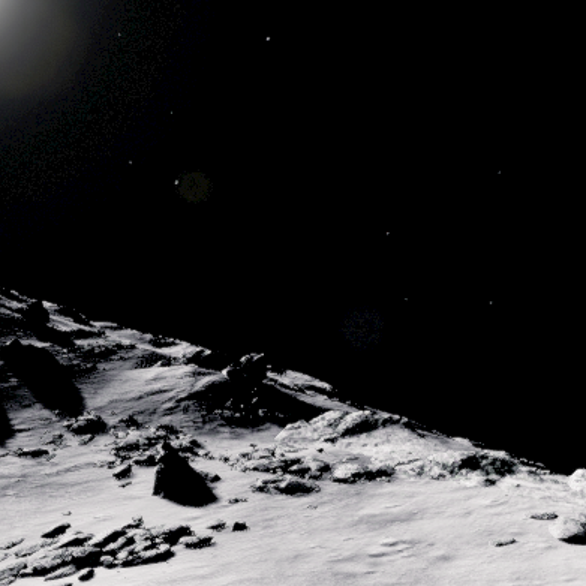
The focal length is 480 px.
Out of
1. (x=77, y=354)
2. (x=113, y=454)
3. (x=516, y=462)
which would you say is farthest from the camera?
(x=77, y=354)

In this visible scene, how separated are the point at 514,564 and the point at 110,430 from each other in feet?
95.8

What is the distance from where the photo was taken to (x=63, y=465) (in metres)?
29.4

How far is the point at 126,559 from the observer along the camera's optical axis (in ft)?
50.9

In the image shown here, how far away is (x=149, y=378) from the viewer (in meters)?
46.5

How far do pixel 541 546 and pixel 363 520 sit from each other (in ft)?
19.7

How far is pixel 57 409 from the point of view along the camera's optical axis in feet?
128

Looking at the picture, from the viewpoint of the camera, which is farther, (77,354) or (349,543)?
(77,354)

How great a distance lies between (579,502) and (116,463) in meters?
23.9

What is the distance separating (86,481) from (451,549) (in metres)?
20.1

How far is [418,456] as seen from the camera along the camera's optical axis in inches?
1135

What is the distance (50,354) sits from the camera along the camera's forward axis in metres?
49.1

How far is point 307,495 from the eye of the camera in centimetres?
2276

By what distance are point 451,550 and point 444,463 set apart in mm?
11045

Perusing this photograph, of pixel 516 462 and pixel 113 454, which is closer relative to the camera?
pixel 516 462

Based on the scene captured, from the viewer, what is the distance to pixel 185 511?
2123 centimetres

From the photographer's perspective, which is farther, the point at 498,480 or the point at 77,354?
the point at 77,354

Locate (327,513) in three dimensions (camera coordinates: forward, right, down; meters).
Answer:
(20.13, 1.27, 8.80)

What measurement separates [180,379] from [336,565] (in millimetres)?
33512

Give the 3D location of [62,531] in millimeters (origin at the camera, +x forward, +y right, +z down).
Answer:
(19927, -9458, 9716)

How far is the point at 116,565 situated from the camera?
15656mm

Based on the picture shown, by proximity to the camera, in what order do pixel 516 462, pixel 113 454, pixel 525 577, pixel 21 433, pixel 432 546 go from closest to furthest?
pixel 525 577 → pixel 432 546 → pixel 516 462 → pixel 113 454 → pixel 21 433

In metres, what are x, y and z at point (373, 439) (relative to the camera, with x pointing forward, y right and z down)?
(34.16, 5.35, 10.06)
